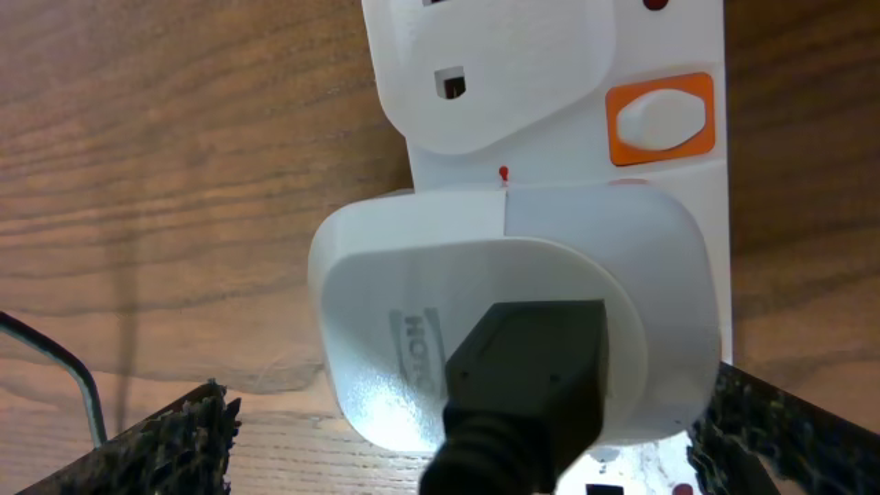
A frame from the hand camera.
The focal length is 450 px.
Q1. Work out how far left or right the orange switch at column 664, row 120 is from the claw. Answer in a sentence.
A1. Relative to the jaws, the side-to-side position of the orange switch at column 664, row 120 is 4cm to the right.

Q2. Current distance from fingertips to the adapter at column 411, row 288? Answer in a sentence.
A2. The distance separating the adapter at column 411, row 288 from the fingertips is 4cm.

